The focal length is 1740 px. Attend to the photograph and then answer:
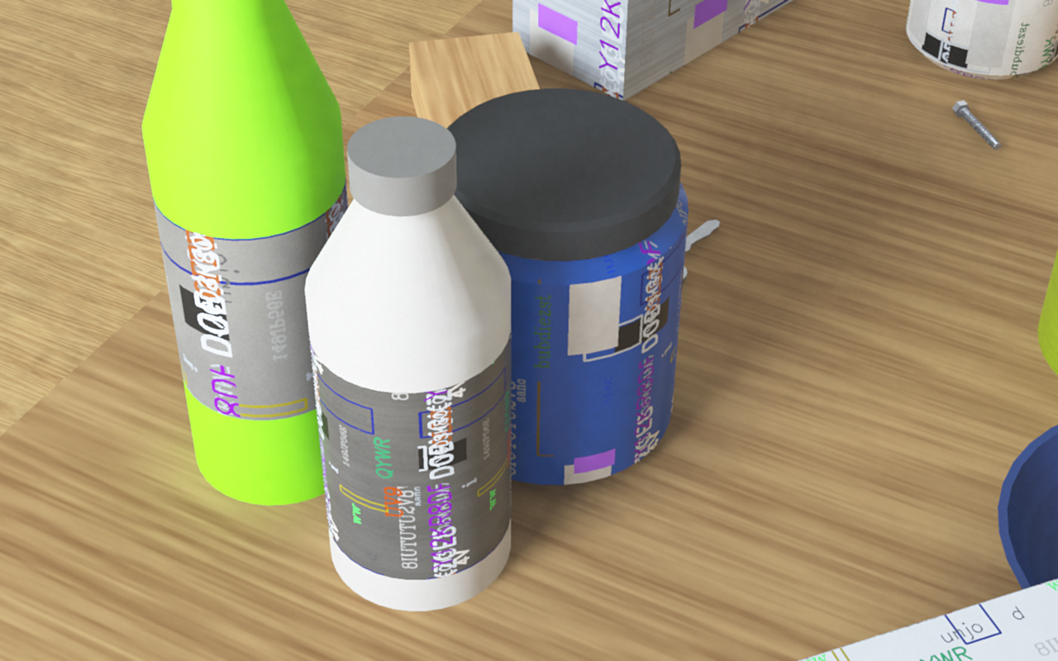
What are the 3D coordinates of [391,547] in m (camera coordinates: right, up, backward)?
(-0.043, -0.068, -0.542)

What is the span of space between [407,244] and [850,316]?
0.25 meters

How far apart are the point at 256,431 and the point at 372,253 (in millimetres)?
114

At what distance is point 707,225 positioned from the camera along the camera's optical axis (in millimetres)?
715

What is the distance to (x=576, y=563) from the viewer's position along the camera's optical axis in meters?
0.58

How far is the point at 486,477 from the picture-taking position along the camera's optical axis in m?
0.54

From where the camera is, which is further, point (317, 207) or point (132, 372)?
point (132, 372)

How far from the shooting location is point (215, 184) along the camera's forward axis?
509mm

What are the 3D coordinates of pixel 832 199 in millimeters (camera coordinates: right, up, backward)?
(128, 55, -733)

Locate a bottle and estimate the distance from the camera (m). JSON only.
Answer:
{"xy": [412, 377], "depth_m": 0.494}

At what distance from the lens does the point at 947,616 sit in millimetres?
469

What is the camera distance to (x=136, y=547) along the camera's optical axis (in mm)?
581

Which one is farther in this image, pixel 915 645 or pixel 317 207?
pixel 317 207

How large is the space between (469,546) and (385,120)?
0.14 m

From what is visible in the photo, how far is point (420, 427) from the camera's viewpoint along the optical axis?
507 millimetres

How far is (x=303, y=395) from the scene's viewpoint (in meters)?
0.57

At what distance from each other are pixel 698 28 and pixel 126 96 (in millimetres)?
1424
